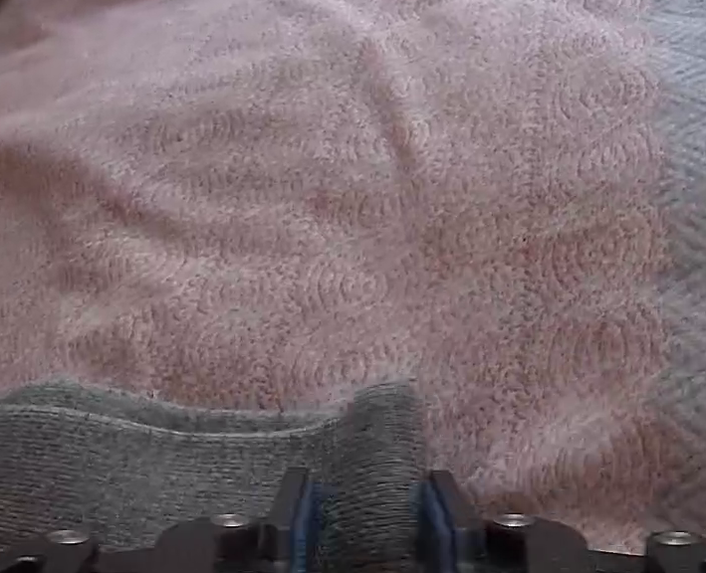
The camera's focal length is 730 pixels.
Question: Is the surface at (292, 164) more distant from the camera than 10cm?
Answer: Yes.

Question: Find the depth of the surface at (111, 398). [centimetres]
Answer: ~17.7cm.

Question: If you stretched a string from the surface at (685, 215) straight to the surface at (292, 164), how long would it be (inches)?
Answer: ~4.6in.

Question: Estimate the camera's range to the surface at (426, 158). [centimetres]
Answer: ~20.2cm.

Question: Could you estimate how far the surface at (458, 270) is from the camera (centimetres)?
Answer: ~17.4cm.

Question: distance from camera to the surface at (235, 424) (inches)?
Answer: ~6.3in.

